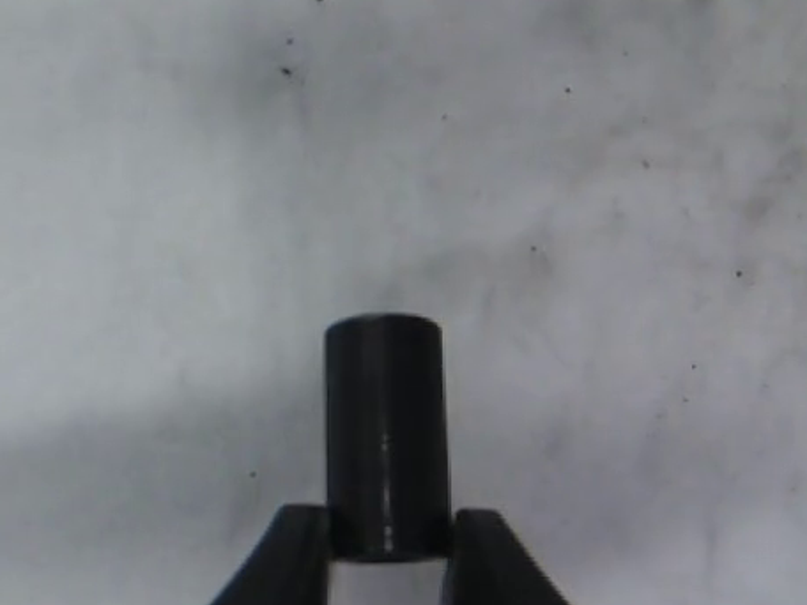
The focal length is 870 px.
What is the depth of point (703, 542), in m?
0.18
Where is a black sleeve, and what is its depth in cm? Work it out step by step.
Pixel: (388, 428)
Edges: (384, 315), (389, 561)
Span in the image = √((389 − 384)² + (561 − 315)²) = 246 px
Actual span ≈ 3.3 cm
Depth = focal length × actual span ÷ span in the image = 870 × 3.3 ÷ 246 = 11.7 cm
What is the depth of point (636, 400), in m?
0.17
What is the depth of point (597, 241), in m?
0.17
